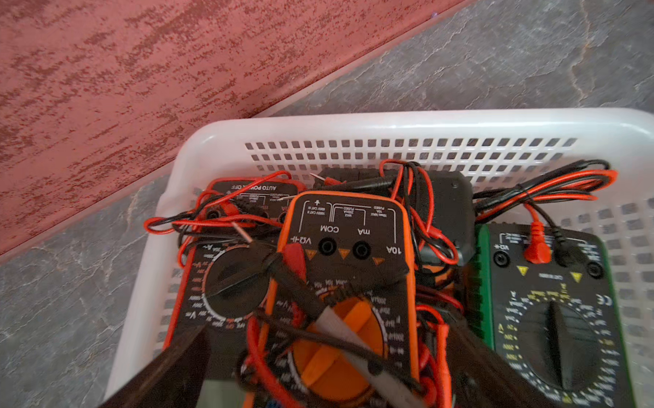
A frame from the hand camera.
Looking at this photo, what's the depth of the basket near x=394, y=127? Roughly is fine.
Answer:
Looks like 18 cm.
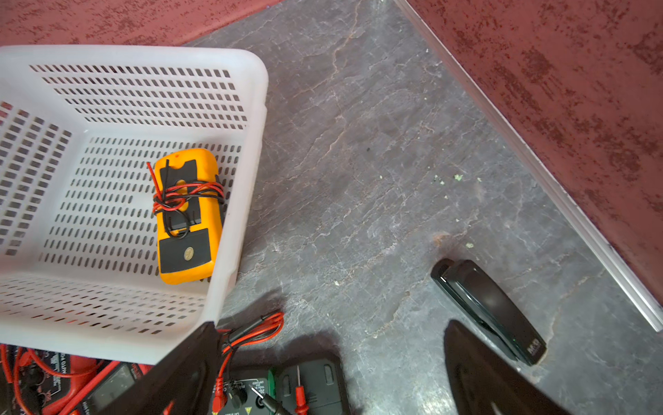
Looking at this photo, what's the depth of pixel x=388, y=312? Roughly is fine.
Answer:
Looks like 26 cm.
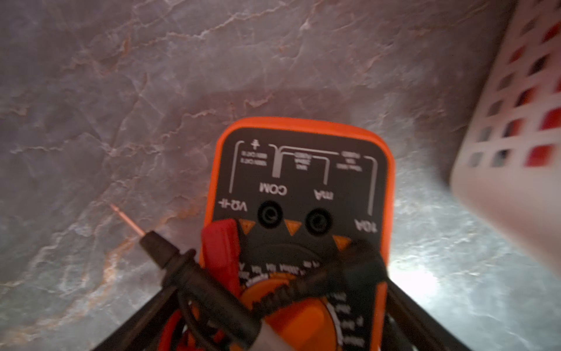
Looking at this photo, what's the depth of the multimeter near x=303, y=182? Roughly is fine.
Answer:
Looks like 7 cm.
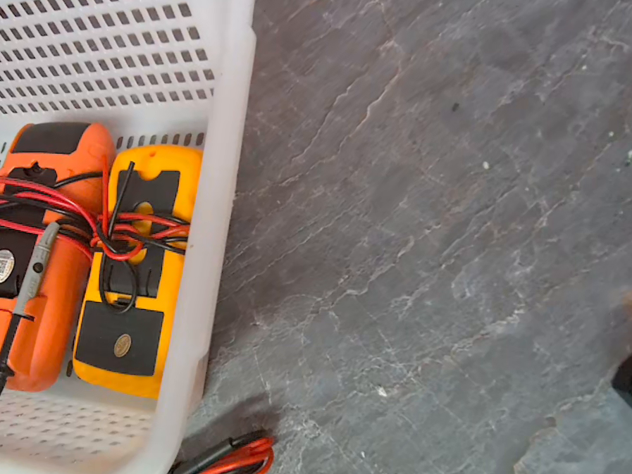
Looking at this photo, what's the depth of the basket near x=224, y=93? Roughly is fine.
Answer:
Looks like 21 cm.
